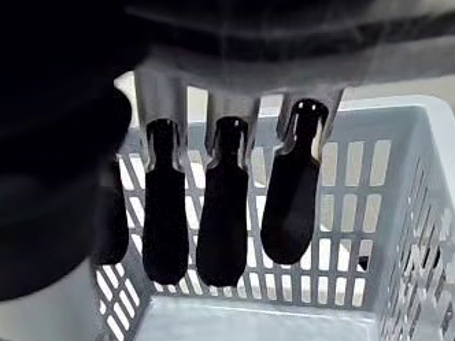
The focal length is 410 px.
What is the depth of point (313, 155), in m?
0.116
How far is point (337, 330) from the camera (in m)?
0.349
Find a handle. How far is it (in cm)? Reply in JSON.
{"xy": [221, 258], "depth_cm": 12.4}
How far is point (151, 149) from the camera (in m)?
0.119
